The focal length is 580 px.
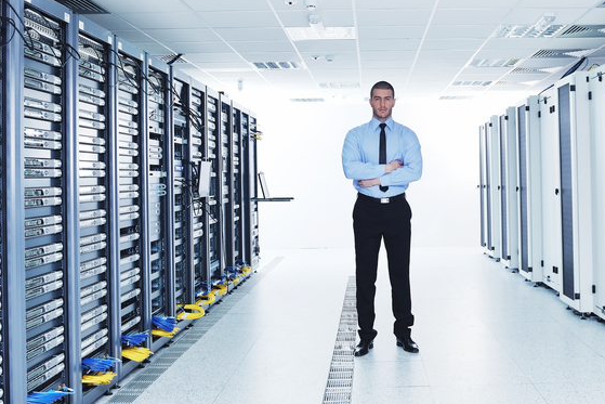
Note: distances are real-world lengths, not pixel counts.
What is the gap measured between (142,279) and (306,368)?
1.17 m

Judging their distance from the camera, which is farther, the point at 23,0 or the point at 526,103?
the point at 526,103

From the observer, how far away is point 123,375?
3493 millimetres

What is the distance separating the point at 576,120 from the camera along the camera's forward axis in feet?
13.9

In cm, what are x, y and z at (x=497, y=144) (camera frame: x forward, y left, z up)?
(733, -258, 76)

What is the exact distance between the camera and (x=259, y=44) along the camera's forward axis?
21.1ft

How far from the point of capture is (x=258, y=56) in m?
7.04

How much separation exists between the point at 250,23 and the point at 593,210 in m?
3.54

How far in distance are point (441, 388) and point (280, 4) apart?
11.2ft

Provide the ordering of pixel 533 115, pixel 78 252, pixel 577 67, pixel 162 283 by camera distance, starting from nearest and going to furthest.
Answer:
pixel 78 252
pixel 162 283
pixel 533 115
pixel 577 67

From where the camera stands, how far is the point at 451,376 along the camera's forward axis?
322 cm

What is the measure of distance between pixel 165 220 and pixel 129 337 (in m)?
0.92

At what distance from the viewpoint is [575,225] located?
4.38m

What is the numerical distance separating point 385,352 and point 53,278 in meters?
2.02

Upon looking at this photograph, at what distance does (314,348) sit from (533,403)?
5.23 ft

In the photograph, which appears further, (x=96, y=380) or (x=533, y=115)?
(x=533, y=115)

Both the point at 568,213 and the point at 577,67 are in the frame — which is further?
the point at 577,67

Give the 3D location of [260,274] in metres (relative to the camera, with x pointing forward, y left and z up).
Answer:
(7.47, 0.50, -0.90)

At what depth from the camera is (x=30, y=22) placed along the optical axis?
2521mm

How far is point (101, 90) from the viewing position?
10.5ft

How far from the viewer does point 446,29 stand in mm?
5610

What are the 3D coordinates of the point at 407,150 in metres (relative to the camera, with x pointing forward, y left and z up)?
(3.59, -0.67, 0.33)

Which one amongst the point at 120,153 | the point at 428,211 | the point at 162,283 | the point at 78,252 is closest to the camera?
the point at 78,252
